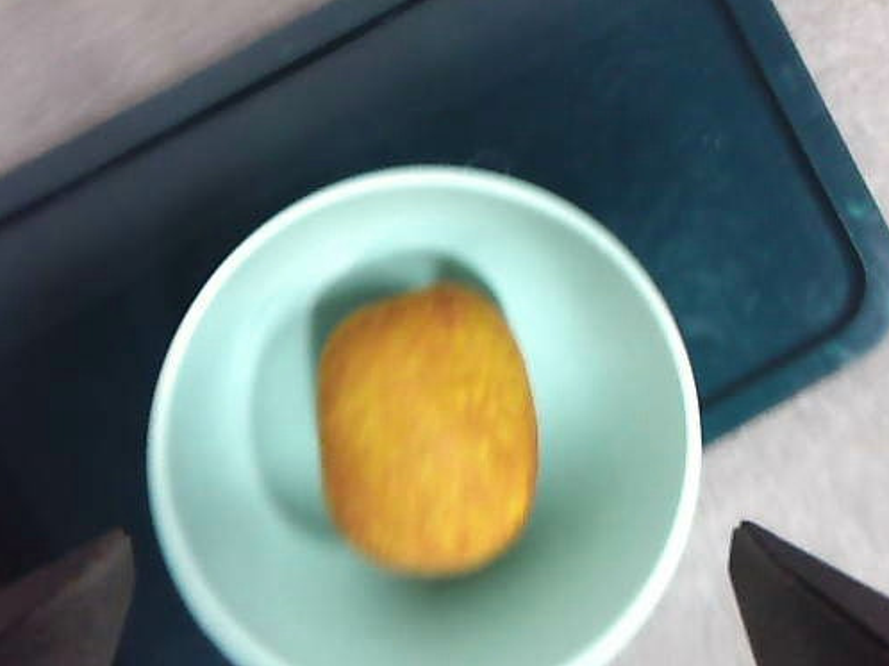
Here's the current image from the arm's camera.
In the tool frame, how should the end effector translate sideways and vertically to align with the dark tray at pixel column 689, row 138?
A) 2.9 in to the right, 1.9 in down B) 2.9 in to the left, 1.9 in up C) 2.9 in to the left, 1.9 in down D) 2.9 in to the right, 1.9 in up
D
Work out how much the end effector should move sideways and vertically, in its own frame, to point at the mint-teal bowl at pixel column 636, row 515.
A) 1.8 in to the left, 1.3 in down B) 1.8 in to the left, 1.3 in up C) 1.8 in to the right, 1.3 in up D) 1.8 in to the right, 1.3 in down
D
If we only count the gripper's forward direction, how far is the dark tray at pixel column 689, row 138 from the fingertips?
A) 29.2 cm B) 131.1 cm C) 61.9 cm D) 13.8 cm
D
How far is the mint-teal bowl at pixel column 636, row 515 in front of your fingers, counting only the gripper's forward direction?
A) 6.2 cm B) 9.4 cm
A
